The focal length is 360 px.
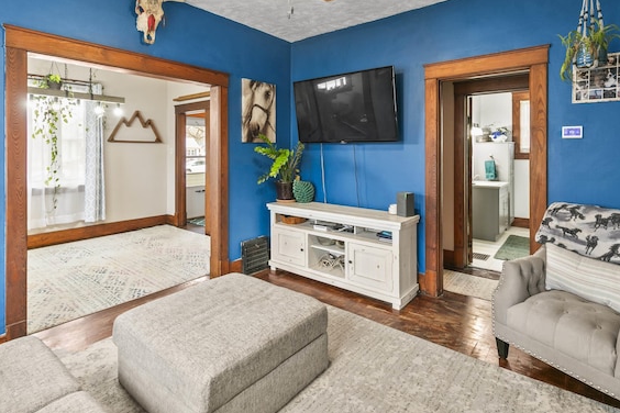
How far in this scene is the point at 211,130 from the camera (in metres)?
3.74

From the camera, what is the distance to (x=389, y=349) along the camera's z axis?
8.27 ft

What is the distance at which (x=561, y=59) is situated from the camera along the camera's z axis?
2.77m

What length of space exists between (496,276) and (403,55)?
2583mm

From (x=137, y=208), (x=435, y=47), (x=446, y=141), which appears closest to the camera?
(x=435, y=47)

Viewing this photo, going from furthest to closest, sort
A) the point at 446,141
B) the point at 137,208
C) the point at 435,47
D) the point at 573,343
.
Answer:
the point at 137,208, the point at 446,141, the point at 435,47, the point at 573,343

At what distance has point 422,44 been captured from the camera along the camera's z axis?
3.41 m

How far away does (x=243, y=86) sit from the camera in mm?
3879

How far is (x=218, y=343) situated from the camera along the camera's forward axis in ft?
5.51

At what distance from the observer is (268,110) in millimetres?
4181

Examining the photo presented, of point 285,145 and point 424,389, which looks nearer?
point 424,389

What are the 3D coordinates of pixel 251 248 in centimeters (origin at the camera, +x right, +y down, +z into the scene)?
(-67, 48, 405)

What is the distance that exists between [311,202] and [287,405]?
8.50 ft

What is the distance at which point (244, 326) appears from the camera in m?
1.83

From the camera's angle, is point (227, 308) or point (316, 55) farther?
point (316, 55)

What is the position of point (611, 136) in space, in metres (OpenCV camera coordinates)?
(2.13, -0.50, 2.61)

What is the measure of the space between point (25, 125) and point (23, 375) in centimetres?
177

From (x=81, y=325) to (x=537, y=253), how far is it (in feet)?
11.4

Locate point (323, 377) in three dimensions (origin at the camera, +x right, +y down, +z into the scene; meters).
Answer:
(0.08, 1.02, 2.17)

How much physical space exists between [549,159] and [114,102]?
218 inches

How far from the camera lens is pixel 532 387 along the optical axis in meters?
2.13

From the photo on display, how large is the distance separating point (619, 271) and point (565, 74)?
4.75ft

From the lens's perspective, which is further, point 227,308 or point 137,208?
point 137,208
